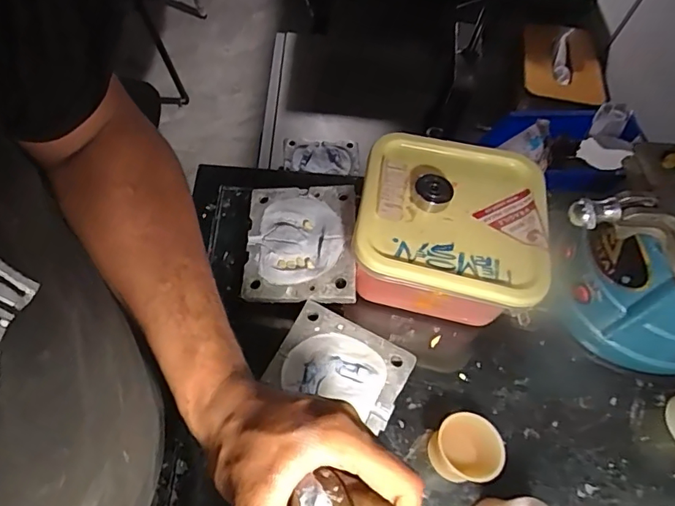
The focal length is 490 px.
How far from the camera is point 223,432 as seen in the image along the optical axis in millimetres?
281

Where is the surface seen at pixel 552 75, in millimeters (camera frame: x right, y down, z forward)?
(361, -308, 887)

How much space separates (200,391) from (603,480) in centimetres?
38.7

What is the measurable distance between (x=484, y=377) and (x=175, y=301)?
337 mm

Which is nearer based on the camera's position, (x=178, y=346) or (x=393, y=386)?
(x=178, y=346)

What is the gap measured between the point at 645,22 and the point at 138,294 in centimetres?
92.1

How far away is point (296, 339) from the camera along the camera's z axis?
46.8 centimetres

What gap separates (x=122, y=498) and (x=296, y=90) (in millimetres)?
984

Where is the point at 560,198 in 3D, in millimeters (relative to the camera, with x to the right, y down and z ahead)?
(273, -70, 659)

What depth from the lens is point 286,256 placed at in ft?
1.642

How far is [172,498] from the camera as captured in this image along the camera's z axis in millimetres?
426

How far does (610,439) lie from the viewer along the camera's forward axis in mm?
507

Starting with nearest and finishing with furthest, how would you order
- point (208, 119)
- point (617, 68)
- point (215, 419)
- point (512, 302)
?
point (215, 419) < point (512, 302) < point (617, 68) < point (208, 119)

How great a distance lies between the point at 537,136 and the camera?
2.260ft

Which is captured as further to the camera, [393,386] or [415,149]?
[415,149]

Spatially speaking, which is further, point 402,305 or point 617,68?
point 617,68

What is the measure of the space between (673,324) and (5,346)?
50.5 centimetres

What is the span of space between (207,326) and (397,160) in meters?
0.292

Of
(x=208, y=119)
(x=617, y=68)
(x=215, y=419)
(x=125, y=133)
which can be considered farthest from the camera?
(x=208, y=119)

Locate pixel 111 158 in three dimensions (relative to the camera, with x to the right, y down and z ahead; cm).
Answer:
(-15.1, -6.3, 30.7)

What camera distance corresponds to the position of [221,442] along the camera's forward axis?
0.279 m

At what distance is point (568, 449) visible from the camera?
499 mm

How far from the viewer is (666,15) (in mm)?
836
